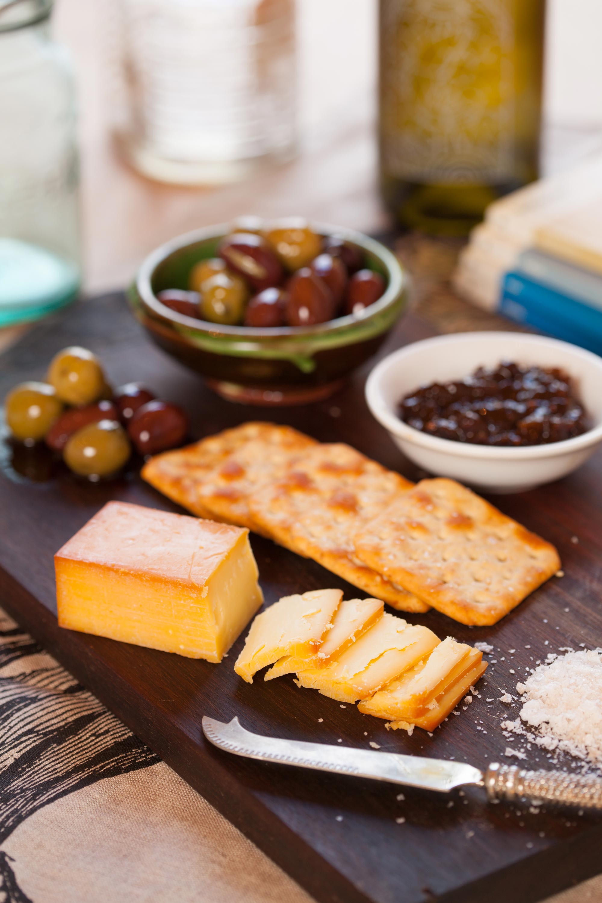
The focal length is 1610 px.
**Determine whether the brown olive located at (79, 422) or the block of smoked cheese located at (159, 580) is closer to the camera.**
The block of smoked cheese.

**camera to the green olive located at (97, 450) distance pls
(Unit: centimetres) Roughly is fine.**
63 cm.

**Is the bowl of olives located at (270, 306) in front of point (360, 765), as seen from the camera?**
No.

